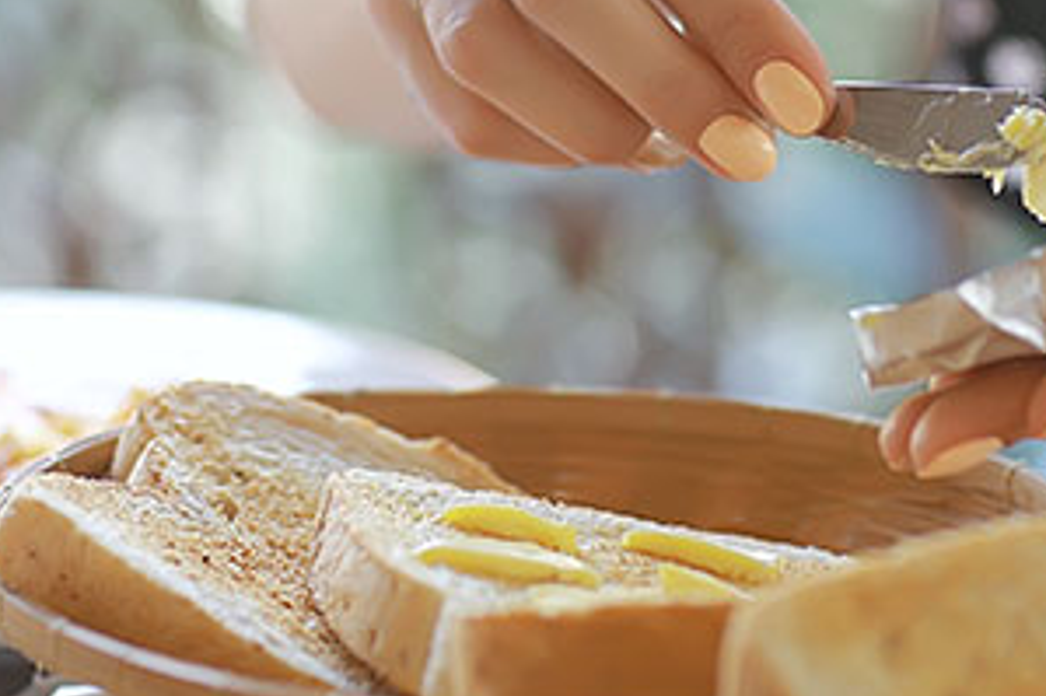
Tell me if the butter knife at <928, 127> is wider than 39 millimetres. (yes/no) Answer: no
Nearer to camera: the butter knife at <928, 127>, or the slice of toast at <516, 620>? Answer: slice of toast
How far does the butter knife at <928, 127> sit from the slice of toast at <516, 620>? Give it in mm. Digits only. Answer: 202
